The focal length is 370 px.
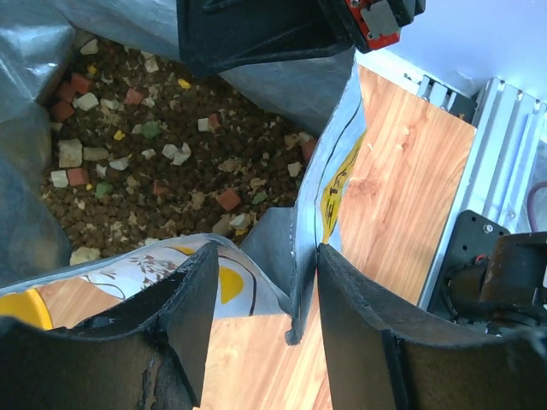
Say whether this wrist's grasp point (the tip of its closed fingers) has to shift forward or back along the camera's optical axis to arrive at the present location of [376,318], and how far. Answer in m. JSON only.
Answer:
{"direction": "back", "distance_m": 0.070}

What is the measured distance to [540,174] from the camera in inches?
19.76

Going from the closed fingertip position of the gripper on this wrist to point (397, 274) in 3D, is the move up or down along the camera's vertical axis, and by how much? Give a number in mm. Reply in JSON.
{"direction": "down", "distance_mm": 63}

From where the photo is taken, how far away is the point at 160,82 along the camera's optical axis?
297mm

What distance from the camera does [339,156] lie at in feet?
0.512

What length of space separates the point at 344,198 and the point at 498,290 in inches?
7.28

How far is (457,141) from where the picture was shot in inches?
19.37

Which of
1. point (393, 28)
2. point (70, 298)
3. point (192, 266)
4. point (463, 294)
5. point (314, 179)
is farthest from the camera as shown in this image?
point (463, 294)

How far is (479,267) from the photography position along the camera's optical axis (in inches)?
15.46

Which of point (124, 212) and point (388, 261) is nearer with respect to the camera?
point (124, 212)

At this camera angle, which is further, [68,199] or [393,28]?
[68,199]

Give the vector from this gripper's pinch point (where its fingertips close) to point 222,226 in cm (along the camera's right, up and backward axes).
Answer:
(-3.5, 0.3, -11.9)

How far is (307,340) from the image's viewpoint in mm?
394

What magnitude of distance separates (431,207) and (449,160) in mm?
73

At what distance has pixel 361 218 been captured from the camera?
1.445ft

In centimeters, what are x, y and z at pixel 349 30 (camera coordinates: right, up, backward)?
(2.1, 4.7, -10.0)

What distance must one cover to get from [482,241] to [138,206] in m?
0.402

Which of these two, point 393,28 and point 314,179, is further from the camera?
point 314,179

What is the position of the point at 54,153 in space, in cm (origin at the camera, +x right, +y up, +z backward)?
(-16.4, 3.9, -27.4)

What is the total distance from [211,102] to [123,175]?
90 mm

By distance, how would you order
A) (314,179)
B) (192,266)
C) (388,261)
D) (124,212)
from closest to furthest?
(192,266)
(314,179)
(124,212)
(388,261)

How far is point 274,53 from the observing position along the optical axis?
129 mm

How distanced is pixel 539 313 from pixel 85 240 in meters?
0.367

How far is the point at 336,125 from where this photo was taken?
5.42 inches

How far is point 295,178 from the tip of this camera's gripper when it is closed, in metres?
0.134

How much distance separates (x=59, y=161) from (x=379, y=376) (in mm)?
281

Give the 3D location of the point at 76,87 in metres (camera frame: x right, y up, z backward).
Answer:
(-0.150, 0.089, -0.278)
